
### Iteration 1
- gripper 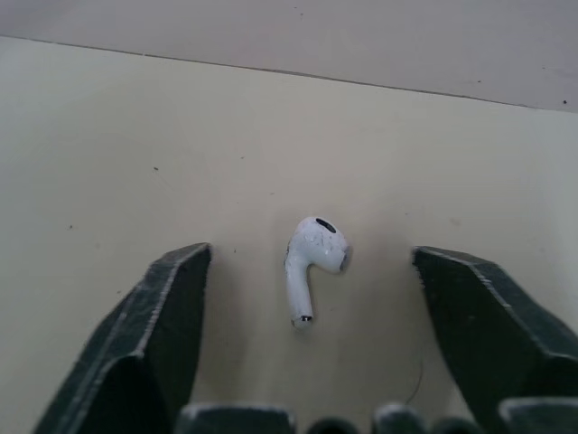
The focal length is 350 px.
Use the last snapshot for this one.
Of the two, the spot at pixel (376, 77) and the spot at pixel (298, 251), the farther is the spot at pixel (376, 77).

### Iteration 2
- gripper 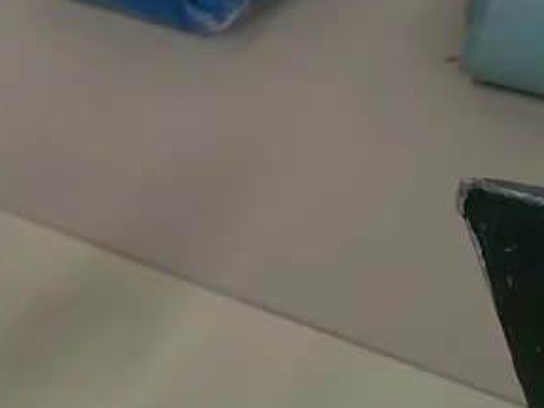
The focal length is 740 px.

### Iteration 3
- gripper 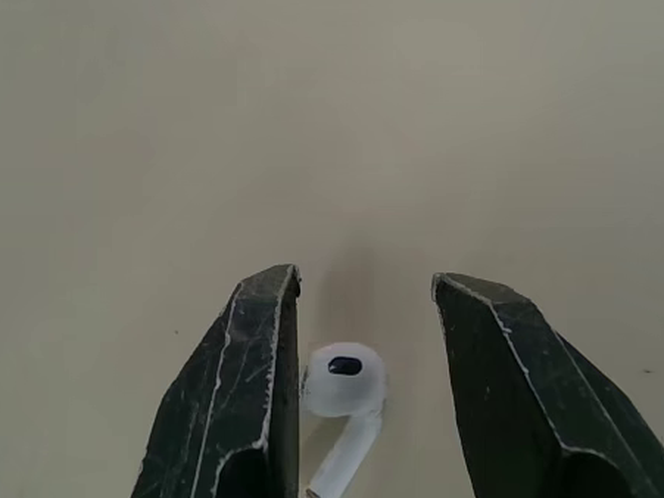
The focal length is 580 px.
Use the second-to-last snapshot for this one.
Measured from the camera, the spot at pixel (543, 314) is 9.0 centimeters away.
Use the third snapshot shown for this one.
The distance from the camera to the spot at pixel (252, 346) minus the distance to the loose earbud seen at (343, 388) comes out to -3.5 centimeters.
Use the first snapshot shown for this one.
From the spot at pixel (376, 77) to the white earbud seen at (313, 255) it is 8.2 centimeters.
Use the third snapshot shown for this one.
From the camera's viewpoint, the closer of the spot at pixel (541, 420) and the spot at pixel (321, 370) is the spot at pixel (541, 420).
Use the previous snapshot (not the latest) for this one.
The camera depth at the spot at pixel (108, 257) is 28.2 centimeters.
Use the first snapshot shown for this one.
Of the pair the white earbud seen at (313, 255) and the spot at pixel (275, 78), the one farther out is the spot at pixel (275, 78).
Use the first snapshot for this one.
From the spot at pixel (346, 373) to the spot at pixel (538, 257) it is 6.5 centimeters.
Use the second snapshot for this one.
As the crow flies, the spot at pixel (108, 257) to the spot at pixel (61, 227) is 2.6 centimeters.
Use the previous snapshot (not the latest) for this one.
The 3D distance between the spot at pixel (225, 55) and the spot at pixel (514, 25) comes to 14.8 centimeters.
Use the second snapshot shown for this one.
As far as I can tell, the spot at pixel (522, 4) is 37.0 centimeters from the camera.
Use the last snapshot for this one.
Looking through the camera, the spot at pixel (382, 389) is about 10.4 centimeters away.
